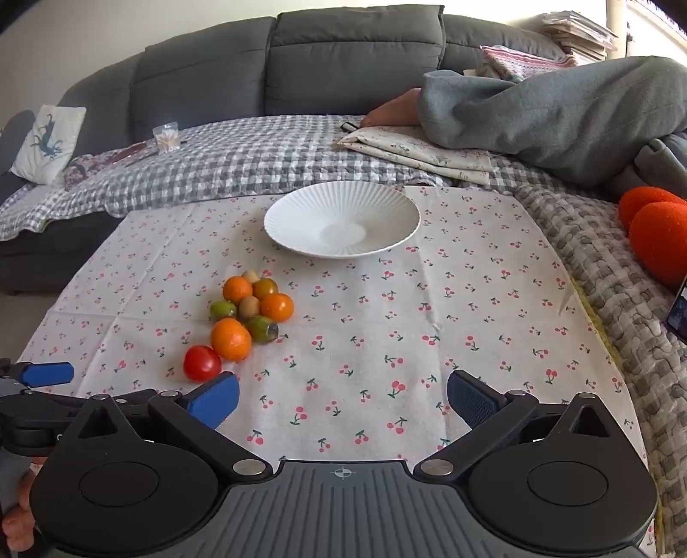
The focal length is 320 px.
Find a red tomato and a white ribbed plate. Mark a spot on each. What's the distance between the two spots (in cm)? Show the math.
Red tomato: pixel (201, 361), depth ≈ 27.9 cm
White ribbed plate: pixel (344, 217), depth ≈ 48.8 cm
Difference across the image ≈ 22.8 cm
Depth difference = 48.8 - 27.9 = 20.9 cm
Straight-line distance = √(difference across the image² + depth difference²) = √(22.8² + 20.9²) = 30.9 cm
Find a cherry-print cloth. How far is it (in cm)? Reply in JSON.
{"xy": [478, 295], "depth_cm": 35.9}
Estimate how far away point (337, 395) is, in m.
0.276
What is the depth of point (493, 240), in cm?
43.1
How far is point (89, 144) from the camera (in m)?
0.943
